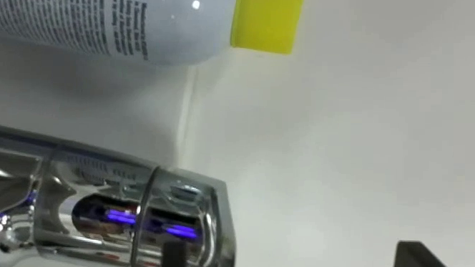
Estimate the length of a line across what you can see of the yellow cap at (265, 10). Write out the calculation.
Real size ≈ 2.8 cm
Opposite edges: (236, 4), (298, 18)
Size in the image = sqrt((298 - 236)^2 + (18 - 4)^2) = 64 px
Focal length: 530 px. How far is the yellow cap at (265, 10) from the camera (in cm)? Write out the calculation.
Depth = focal length * real size / size in the image = 530 * 2.8 / 64 = 23.2 cm
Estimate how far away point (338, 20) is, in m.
0.274
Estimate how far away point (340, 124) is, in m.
0.288
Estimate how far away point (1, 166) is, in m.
0.233
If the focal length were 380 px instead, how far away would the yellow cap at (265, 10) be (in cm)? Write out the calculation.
Depth = focal length * real size / size in the image = 380 * 2.8 / 64 = 16.6 cm
